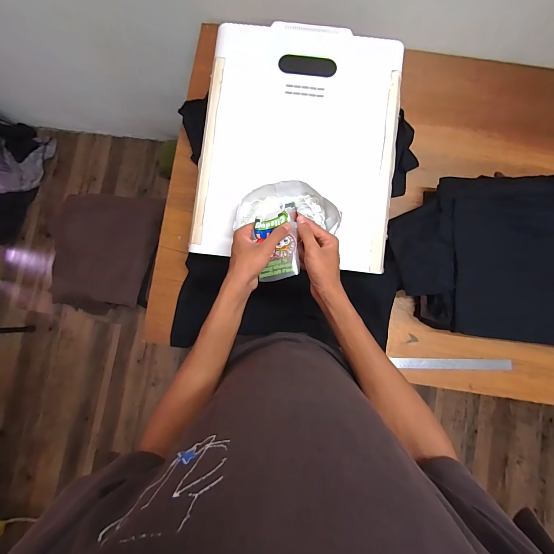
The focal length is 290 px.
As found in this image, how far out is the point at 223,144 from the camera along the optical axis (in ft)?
1.996

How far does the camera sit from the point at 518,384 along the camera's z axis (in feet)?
2.379

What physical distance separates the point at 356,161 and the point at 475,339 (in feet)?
1.783

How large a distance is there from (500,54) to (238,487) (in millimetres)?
1376

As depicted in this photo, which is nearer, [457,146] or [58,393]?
[457,146]

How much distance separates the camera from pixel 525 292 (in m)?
0.692

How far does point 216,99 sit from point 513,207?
28.60 inches

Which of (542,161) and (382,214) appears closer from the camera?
(382,214)

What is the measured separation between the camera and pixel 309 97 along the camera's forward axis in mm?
613

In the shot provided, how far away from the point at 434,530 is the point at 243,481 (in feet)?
0.438

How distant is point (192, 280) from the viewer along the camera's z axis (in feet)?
2.314

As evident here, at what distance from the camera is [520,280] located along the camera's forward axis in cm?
68.8

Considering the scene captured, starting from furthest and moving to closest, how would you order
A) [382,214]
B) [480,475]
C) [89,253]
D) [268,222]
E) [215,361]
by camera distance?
1. [480,475]
2. [89,253]
3. [382,214]
4. [268,222]
5. [215,361]

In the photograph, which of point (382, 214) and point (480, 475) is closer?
point (382, 214)

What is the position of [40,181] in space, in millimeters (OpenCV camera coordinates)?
(-1329, -536, 1628)

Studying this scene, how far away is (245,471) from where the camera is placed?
0.715ft

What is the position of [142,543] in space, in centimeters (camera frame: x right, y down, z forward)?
(-8.1, 16.1, 17.4)

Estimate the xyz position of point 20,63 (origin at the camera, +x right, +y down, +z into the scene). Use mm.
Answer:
(-1316, -1097, 1486)

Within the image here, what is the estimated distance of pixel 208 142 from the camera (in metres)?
0.609

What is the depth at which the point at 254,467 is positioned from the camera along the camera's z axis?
22.2cm

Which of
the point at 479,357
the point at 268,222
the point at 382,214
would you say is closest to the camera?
the point at 268,222

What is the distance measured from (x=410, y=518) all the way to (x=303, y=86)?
704 millimetres

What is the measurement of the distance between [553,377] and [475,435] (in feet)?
3.203
